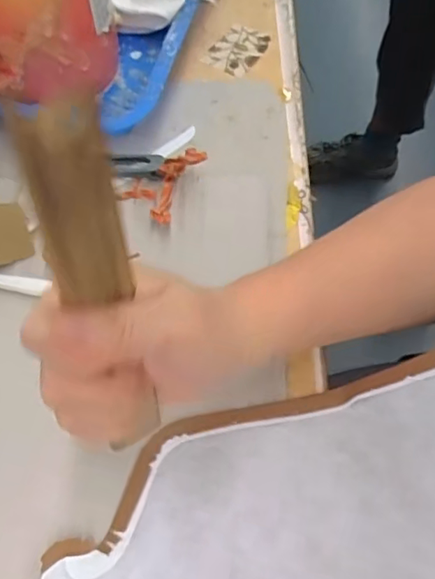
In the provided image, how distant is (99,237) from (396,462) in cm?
18.6

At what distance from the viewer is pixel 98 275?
19.8 cm

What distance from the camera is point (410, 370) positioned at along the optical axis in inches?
11.17

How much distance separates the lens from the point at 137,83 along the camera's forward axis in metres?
0.435

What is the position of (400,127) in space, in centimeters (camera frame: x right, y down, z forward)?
(38.7, -34.2, 118.1)

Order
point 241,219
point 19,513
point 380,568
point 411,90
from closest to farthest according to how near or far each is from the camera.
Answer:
point 380,568 → point 19,513 → point 241,219 → point 411,90

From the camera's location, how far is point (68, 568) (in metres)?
0.274

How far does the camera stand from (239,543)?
0.280 metres

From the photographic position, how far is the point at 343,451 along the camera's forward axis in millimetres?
292

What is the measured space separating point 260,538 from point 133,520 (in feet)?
0.215

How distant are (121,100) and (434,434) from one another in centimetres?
32.2

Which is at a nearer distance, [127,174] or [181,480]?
[181,480]

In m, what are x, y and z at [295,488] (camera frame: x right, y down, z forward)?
(0.041, 0.104, 0.289)

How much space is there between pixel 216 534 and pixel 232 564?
0.052ft

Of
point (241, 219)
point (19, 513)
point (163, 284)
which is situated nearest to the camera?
point (163, 284)

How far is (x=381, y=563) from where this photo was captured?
0.264 m

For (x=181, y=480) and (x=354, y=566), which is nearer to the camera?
(x=354, y=566)

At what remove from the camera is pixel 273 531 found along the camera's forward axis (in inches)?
11.05

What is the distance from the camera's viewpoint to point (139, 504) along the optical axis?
0.290 meters

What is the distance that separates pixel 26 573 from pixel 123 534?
0.050m

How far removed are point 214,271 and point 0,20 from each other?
204 millimetres

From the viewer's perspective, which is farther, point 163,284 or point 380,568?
point 380,568

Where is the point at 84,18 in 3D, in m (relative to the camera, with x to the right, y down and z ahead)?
(-0.088, -0.180, 0.379)
